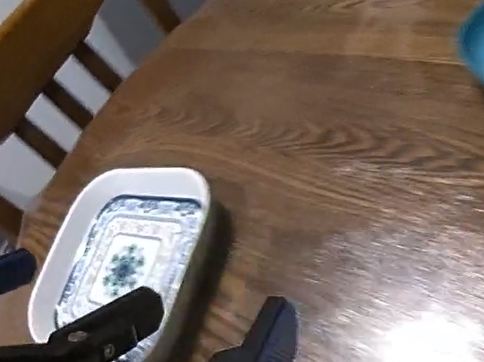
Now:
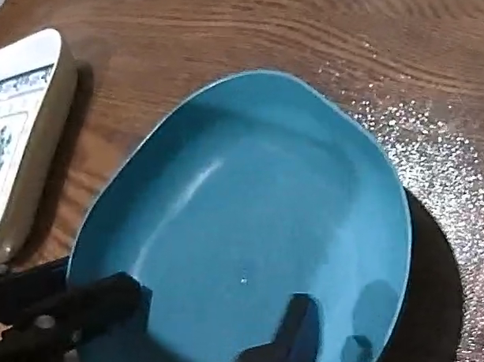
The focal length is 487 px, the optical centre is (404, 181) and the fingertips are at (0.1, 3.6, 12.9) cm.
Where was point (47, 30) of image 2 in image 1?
[182, 164]
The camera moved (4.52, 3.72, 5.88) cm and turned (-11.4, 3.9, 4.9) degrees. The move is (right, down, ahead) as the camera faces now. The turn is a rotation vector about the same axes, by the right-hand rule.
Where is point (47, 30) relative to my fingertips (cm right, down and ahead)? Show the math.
Same point in image 1: (182, 164)
Lens distortion: too large to triangulate
Depth ≈ 22.0 cm
Right of the camera ≈ -20.9 cm
Down from the camera ≈ -8.9 cm
Offset = (right, down, depth) - fingertips = (-20.9, -8.9, 22.0) - (0.1, 3.6, 12.9) = (-21.0, -12.5, 9.1) cm
Between the fingers? no
